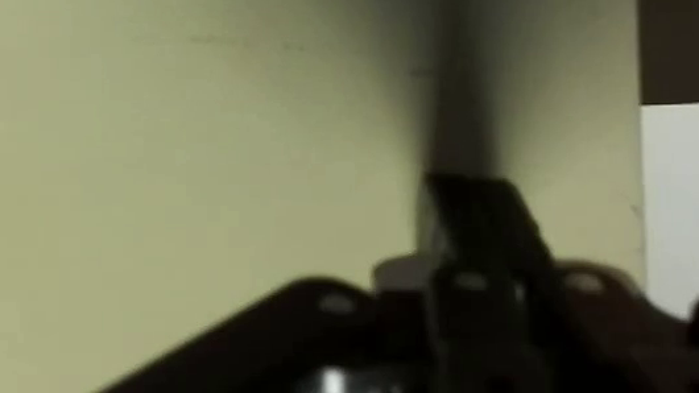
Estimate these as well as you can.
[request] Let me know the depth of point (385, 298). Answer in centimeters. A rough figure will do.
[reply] 13 cm
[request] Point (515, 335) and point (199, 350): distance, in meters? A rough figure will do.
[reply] 0.04 m
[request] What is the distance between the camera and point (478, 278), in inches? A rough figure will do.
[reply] 5 in
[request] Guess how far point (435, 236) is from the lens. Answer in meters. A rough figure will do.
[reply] 0.15 m
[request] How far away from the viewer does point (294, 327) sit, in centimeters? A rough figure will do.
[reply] 11 cm
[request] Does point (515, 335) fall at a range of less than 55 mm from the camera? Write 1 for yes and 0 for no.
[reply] 0
